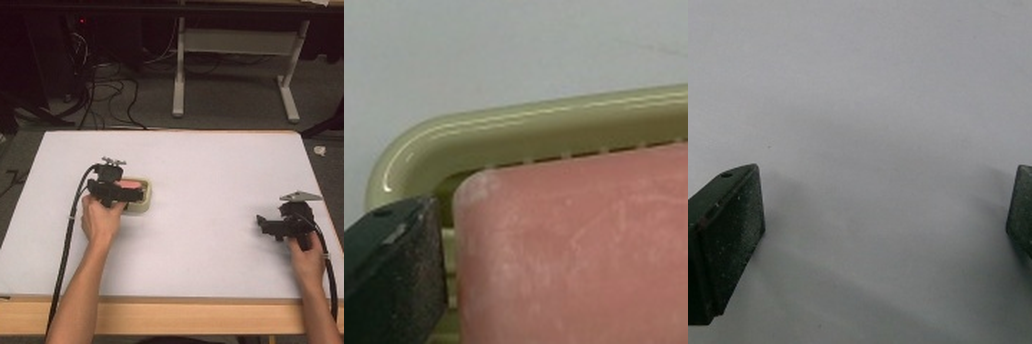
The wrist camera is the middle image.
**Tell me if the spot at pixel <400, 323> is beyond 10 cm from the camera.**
Nope.

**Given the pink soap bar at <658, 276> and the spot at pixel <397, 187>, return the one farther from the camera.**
spot at pixel <397, 187>

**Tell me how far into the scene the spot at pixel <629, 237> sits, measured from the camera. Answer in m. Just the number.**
0.097

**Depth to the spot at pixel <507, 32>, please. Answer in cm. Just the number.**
18.2

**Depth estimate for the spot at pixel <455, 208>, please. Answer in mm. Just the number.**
104

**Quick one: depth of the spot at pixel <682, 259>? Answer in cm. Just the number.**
9.4

